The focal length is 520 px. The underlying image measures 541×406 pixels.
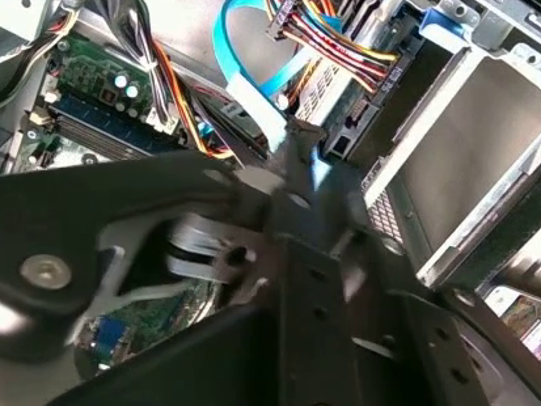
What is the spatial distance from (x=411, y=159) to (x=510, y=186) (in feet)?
0.47

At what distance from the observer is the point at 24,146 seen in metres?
0.38

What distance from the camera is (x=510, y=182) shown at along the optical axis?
0.22m

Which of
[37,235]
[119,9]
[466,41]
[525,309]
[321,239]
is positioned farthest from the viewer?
[525,309]

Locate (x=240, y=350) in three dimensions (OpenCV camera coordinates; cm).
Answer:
(-0.5, 2.2, 7.8)

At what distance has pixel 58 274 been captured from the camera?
7.2cm

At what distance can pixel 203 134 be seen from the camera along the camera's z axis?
0.33 metres

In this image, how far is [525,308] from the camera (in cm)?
45.1

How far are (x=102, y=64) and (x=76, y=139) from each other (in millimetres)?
56

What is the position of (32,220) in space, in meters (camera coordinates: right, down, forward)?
(-0.036, 0.003, 0.079)

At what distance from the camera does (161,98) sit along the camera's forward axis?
0.31 meters

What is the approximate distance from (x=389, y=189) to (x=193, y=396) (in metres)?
0.30

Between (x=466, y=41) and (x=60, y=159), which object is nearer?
(x=466, y=41)

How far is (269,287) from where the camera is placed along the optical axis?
9.1 centimetres

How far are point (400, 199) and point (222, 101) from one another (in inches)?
5.20

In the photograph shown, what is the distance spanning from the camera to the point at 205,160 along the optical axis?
0.12 meters

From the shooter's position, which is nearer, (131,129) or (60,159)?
(131,129)

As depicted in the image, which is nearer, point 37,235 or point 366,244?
point 37,235

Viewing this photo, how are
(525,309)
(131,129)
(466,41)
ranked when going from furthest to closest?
(525,309), (131,129), (466,41)

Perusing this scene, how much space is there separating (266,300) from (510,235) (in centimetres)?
16.8

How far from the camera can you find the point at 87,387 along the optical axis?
0.210 ft

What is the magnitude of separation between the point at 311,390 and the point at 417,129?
171mm

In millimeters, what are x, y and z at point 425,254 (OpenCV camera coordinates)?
(85, 28, 284)
